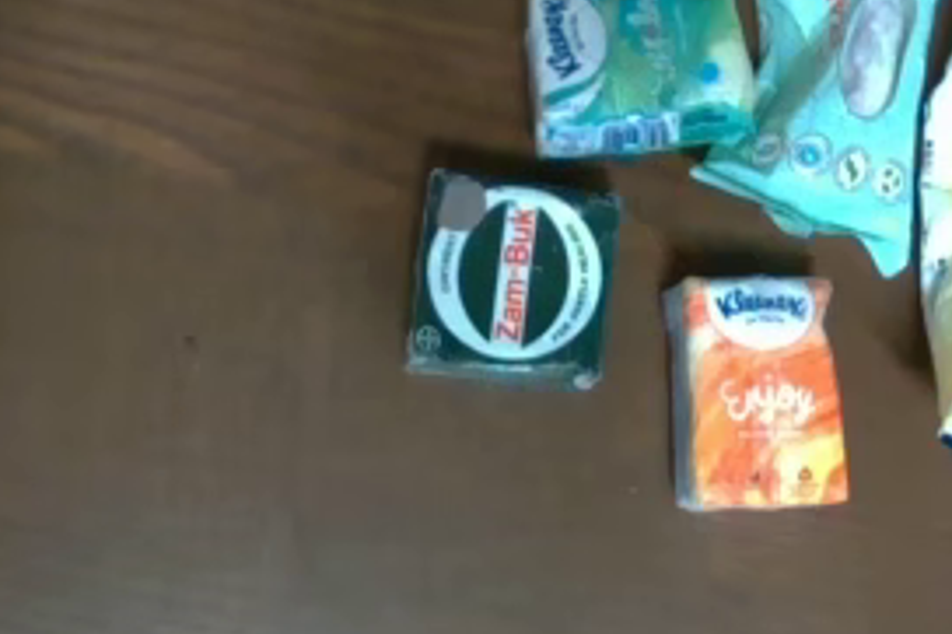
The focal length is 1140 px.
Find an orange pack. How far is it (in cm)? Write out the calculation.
Position in the image: (754, 373)
Edges: (748, 277), (763, 505)
Apparent span = √((763 − 748)² + (505 − 277)²) = 228 px
Real span ≈ 7.2 cm
Distance from the camera = focal length × real span / apparent span = 1140 × 7.2 / 228 = 36.0 cm
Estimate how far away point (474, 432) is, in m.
0.38
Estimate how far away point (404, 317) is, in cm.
38.1
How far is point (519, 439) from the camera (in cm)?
38.3
